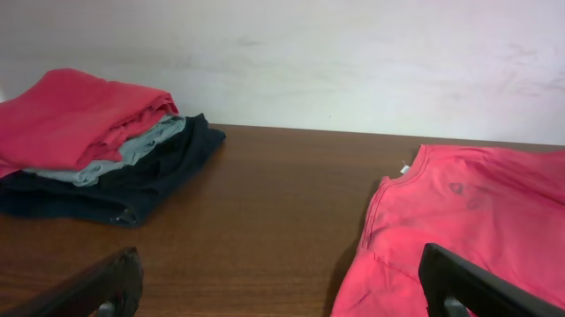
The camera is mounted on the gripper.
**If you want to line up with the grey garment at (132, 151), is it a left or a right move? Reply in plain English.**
The lateral correction needed for the grey garment at (132, 151) is to the left.

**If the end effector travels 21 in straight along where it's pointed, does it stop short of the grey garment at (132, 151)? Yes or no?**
No

